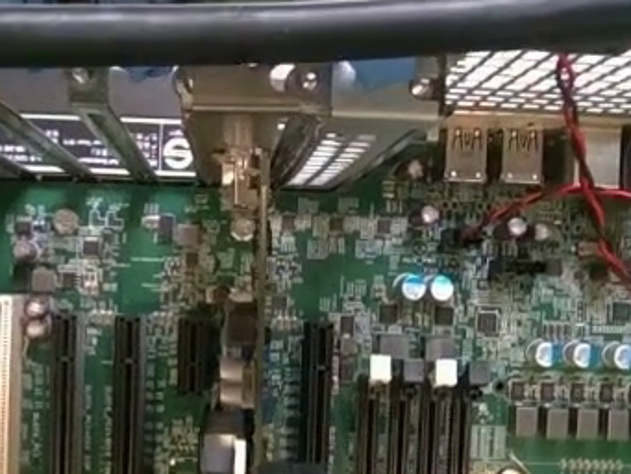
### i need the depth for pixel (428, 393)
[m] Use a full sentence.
Seen from the camera, pixel (428, 393) lies at a depth of 0.240 m.

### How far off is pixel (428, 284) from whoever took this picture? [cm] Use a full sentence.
In camera coordinates, pixel (428, 284) has a depth of 24.3 cm.

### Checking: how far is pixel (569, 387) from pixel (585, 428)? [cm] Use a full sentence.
The Euclidean distance from pixel (569, 387) to pixel (585, 428) measures 1.4 cm.

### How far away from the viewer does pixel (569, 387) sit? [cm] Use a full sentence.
The z-distance from the camera to pixel (569, 387) is 25.2 cm.

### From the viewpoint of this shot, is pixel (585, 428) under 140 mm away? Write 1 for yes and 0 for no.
0

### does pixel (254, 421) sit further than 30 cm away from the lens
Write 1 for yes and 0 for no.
0

